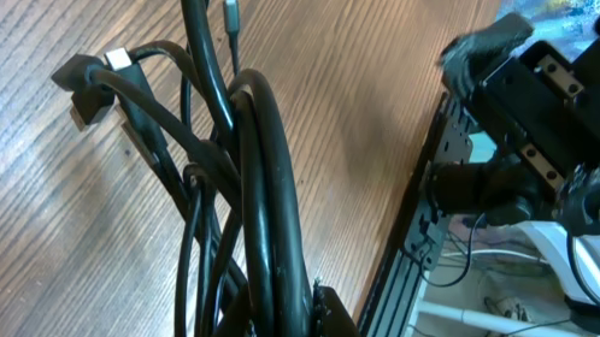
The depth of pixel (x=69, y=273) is 273 mm.
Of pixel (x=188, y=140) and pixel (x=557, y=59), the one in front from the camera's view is pixel (x=188, y=140).
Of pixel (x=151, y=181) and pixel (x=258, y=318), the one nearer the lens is pixel (x=258, y=318).
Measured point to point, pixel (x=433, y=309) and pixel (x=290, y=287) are 1902 mm apart.
